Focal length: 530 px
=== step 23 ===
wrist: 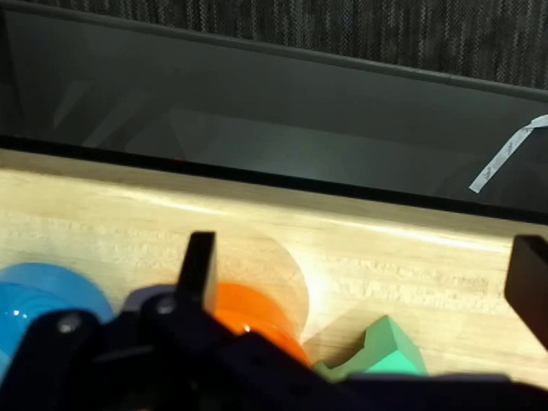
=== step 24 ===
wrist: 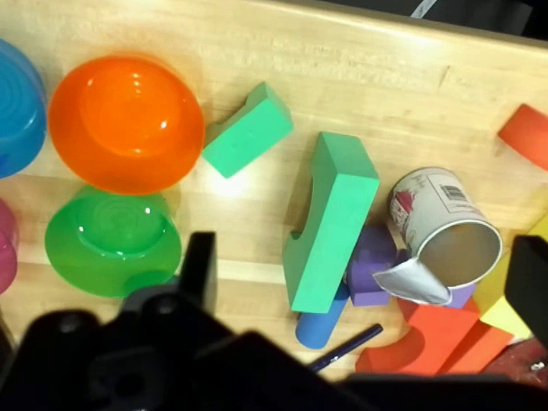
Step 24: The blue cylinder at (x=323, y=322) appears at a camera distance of 2 feet.
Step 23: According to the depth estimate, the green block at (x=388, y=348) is 1 foot from the camera.
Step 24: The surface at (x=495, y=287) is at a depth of 2 feet.
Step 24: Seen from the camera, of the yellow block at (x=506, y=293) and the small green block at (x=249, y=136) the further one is the small green block.
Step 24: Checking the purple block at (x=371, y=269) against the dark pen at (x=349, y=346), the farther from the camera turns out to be the dark pen.
